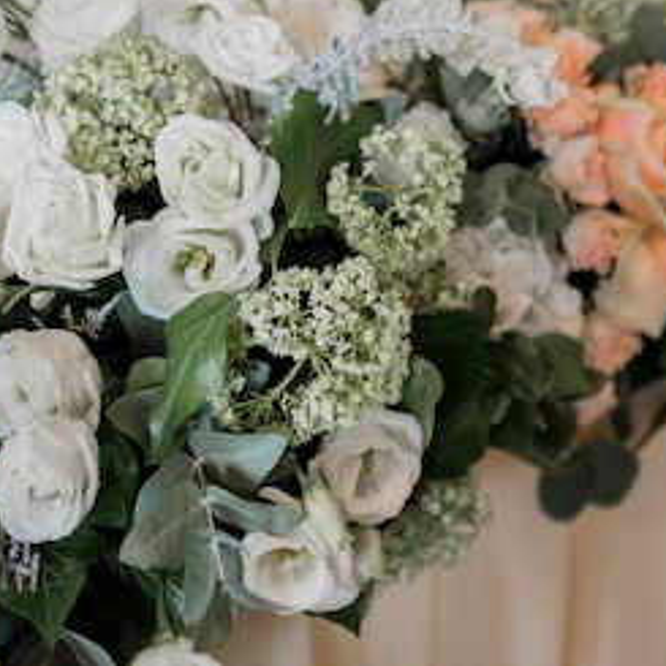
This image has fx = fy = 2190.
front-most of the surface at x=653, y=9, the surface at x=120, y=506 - The surface at x=120, y=506
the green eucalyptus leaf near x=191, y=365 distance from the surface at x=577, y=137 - 218 mm
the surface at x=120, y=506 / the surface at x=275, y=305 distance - 102 mm
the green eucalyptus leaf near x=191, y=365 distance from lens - 830 mm
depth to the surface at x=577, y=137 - 961 mm
